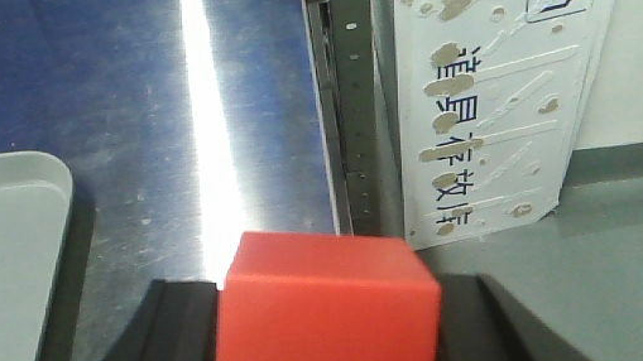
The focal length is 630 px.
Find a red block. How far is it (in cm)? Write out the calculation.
Position in the image: (329, 317)
Edges: (218, 352), (433, 359)
Apparent size = √((433 - 218)² + (359 - 352)²) = 215 px
Real size ≈ 3.1 cm
Depth = focal length · real size / apparent size = 630 · 3.1 / 215 = 9.1 cm
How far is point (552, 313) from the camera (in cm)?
107.8
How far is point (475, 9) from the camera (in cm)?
83.4
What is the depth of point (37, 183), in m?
0.338
